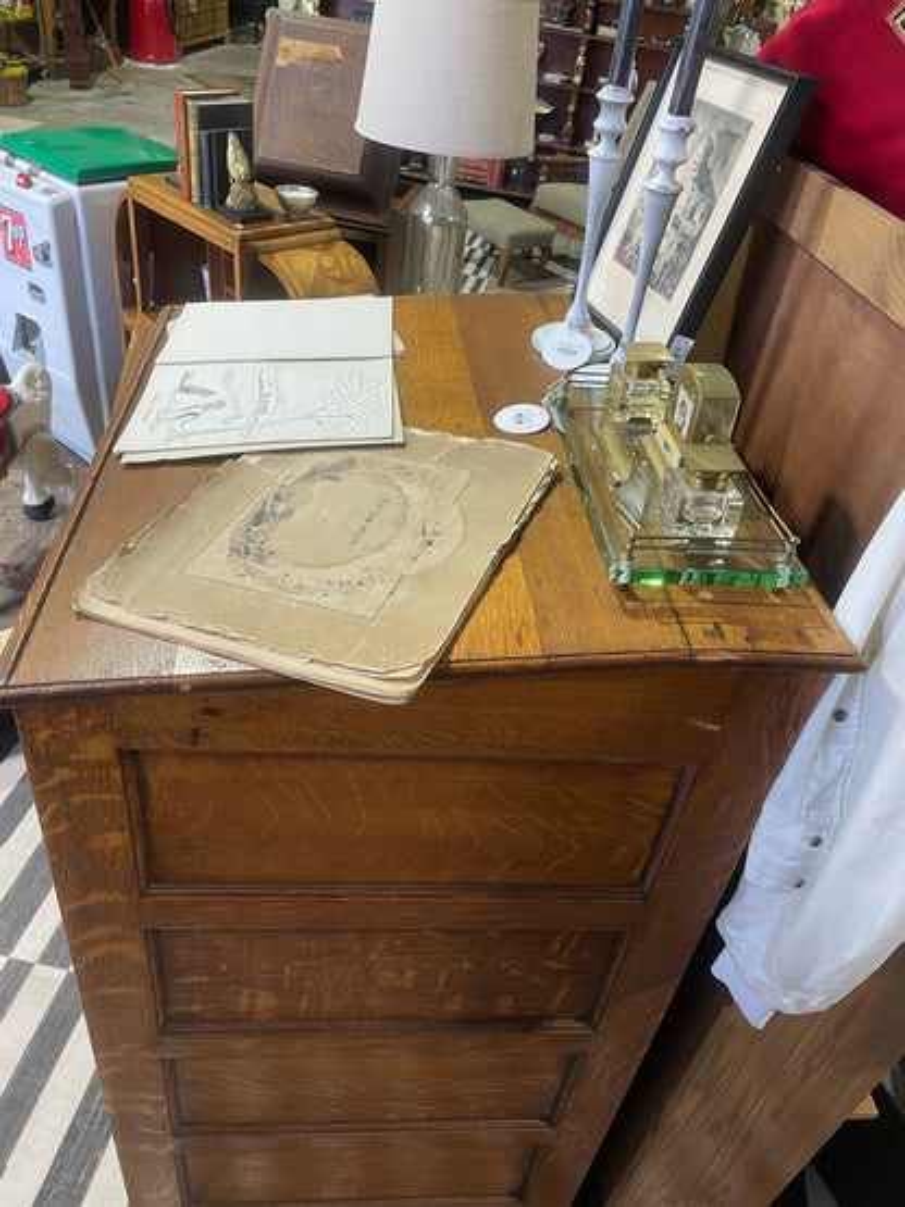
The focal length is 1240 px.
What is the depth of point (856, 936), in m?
0.991
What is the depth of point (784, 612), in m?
0.940
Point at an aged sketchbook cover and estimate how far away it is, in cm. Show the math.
Pixel: (327, 560)
Opposite edges: (83, 612), (536, 503)
Span in the image = sqrt((536 - 83)^2 + (612 - 503)^2) = 466 px
Actual span: about 35.2 cm
Depth = focal length * actual span / span in the image = 1240 * 35.2 / 466 = 93.7 cm
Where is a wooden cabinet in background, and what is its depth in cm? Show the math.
Pixel: (222, 253)
Opposite edges: (114, 244), (368, 268)
Span in the image = sqrt((368 - 114)^2 + (268 - 244)^2) = 255 px
Actual span: about 48.1 cm
Depth = focal length * actual span / span in the image = 1240 * 48.1 / 255 = 233.9 cm
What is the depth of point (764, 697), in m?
0.953
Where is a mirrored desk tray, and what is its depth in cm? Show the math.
Pixel: (642, 520)
Opposite edges: (547, 401), (801, 586)
Span in the image = sqrt((801 - 547)^2 + (586 - 401)^2) = 314 px
Actual span: about 24.9 cm
Depth = focal length * actual span / span in the image = 1240 * 24.9 / 314 = 98.3 cm
